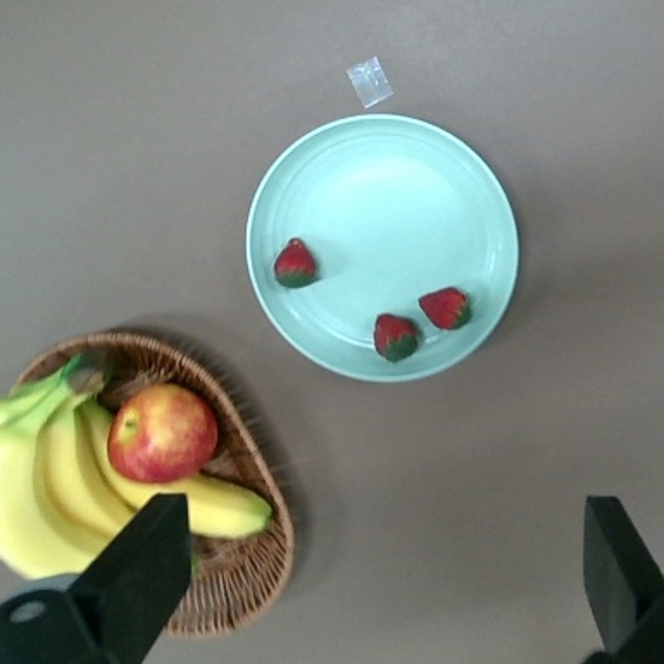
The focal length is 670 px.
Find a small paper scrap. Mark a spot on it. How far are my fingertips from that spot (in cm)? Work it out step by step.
Where the fingertips would meet: pixel (389, 510), depth ≈ 16.4 cm
Small paper scrap: pixel (369, 83), depth ≈ 47.8 cm
Ahead = object depth - fingertip depth = 47.8 - 16.4 = 31.4 cm
Right of the fingertips ≈ -3.4 cm
Down from the fingertips ≈ -18.7 cm
Distance = √(ahead² + right² + down²) = √(31.4² + (-3.4)² + (-18.7)²) = 36.7 cm
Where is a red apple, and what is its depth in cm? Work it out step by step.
Pixel: (162, 433)
Edges: (109, 433), (218, 433)
Size in pixels = 218 - 109 = 109 px
Actual size ≈ 7.9 cm
Depth = focal length · actual size / size in pixels = 670 · 7.9 / 109 = 48.6 cm
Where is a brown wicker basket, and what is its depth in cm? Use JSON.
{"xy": [228, 578], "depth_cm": 57.5}
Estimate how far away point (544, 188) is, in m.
0.485
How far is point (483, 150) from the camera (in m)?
0.483
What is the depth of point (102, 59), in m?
0.488
